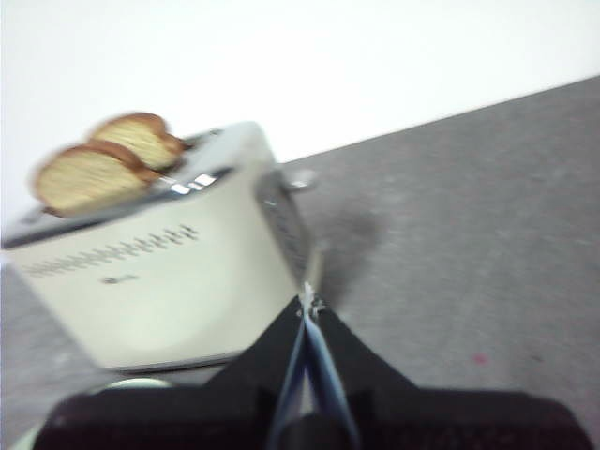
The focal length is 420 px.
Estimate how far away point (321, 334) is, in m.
0.101
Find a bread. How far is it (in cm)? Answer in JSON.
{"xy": [141, 131], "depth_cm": 39.4}
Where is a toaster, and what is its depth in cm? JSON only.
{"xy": [172, 278], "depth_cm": 34.3}
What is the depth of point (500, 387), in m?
0.288
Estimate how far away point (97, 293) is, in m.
0.365
